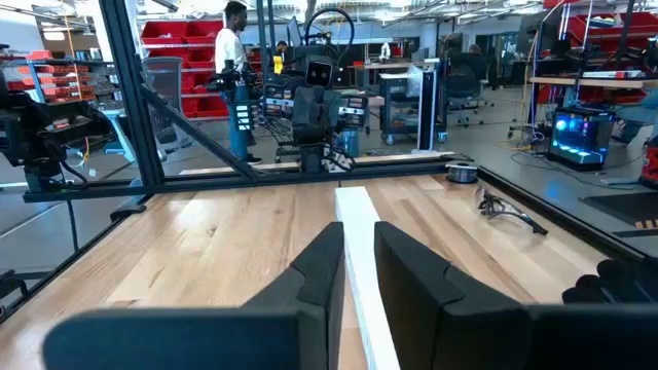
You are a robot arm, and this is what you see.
Quick one: point (x=390, y=76) or point (x=598, y=198), which is farther out from the camera?
point (x=390, y=76)
Please give distance of point (x=598, y=198) from point (x=534, y=173). Measure in m. Just the number.
0.48
Let me check the distance from point (x=400, y=193) to point (x=390, y=76). Measure in m. Just the number.
2.80
Along the viewing direction, how far away is point (x=400, y=193)? Measure in m. Just the number.
0.62
Less than 1.5 m from the camera: is that where point (x=534, y=173) is?
Nope.
How far does the camera sit from point (x=414, y=198)? Measure in m. Just the number.
0.59
Between point (x=414, y=198) and point (x=545, y=169), how far is it? Measure in m. Just the number.
2.61
What's the z-distance of point (x=167, y=75) from the camera? Measure in m. Just the number.
2.40
